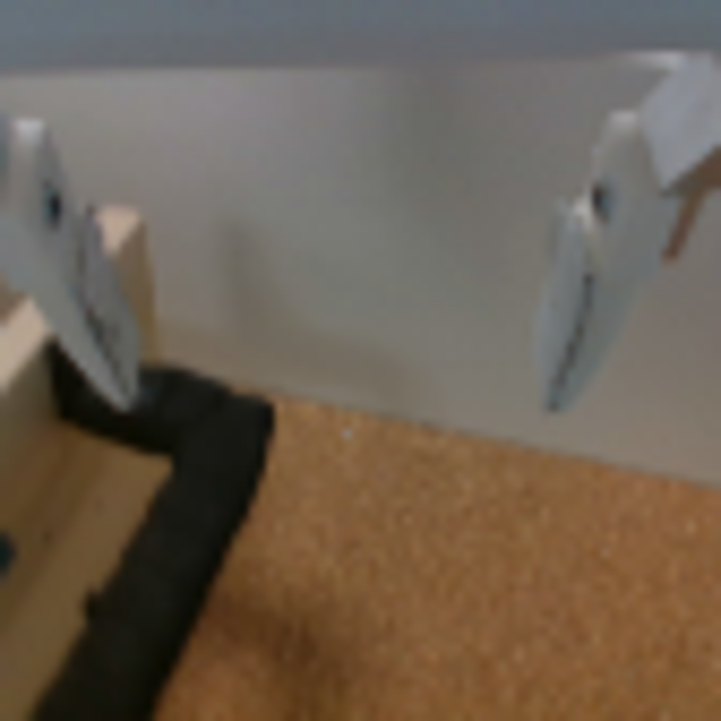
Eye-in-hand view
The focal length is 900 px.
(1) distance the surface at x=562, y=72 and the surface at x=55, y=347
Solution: 22.8 cm
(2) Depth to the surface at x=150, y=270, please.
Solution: 37.3 cm
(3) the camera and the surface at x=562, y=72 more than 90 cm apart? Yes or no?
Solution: no
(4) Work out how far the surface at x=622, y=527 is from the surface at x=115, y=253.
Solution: 29.8 cm
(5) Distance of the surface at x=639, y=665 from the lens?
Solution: 42.3 cm
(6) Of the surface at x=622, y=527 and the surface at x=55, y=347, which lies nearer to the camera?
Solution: the surface at x=55, y=347
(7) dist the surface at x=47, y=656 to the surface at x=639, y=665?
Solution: 26.2 cm
